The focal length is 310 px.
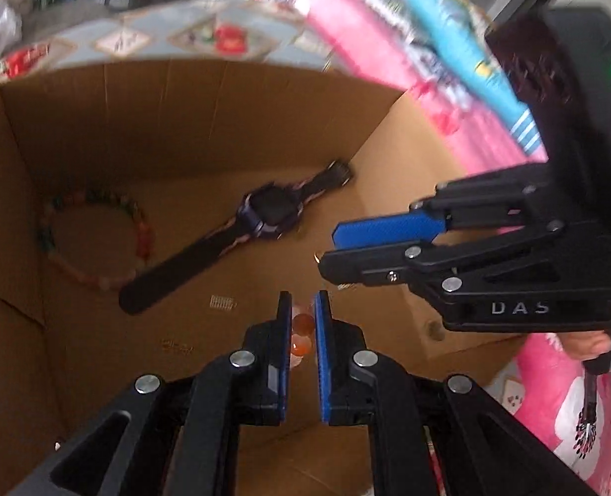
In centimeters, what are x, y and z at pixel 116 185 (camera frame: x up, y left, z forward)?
(4.8, 15.4, 21.0)

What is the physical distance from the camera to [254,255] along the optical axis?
0.238 m

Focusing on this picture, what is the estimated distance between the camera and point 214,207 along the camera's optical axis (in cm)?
24.1

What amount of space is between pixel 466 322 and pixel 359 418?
0.172 feet

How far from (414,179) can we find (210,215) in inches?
6.94

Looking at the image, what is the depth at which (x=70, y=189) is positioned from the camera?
0.188 metres

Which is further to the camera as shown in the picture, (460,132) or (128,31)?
(460,132)

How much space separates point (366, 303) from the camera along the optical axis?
26.4cm

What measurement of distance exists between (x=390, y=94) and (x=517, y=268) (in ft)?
0.706

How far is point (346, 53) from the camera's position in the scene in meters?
0.493

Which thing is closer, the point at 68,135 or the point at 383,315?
the point at 68,135

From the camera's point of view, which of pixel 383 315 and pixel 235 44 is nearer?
pixel 383 315

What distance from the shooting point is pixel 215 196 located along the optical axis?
9.69 inches

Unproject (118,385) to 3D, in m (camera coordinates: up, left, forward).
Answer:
(-0.092, 0.120, 0.156)

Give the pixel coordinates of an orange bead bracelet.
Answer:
(302,332)

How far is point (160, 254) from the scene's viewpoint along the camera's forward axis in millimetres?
205

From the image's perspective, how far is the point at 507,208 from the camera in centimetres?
11.4

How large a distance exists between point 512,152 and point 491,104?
0.426 ft
